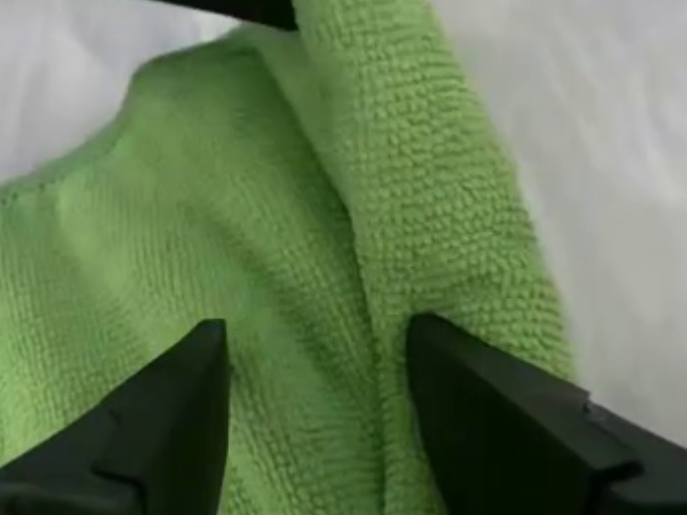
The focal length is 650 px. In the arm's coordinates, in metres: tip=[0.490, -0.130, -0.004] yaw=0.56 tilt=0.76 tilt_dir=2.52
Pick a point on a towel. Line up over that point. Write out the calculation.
Towel: at (381, 343)
Where the gripper would land: (334, 368)
Error right in the image ~ 0.010 m
Error up in the image ~ 0.003 m
Image right, in the arm's axes = (cos(yaw), sin(yaw)) = (cos(0.56), sin(0.56)) = (0.847, 0.531)
Image up, in the arm's axes = (-sin(yaw), cos(yaw)) = (-0.531, 0.847)
Move = error right * image right + error up * image up = 0.010 * (0.847, 0.531) + 0.003 * (-0.531, 0.847) = (0.007, 0.008) m
Target = tip + move = (0.490, -0.130) + (0.007, 0.008) = (0.497, -0.122) m
Distance to move = sqrt(0.007**2 + 0.008**2) = 0.011 m
Lined up to begin with (within 0.02 m)? 0.011 < 0.02, so yes
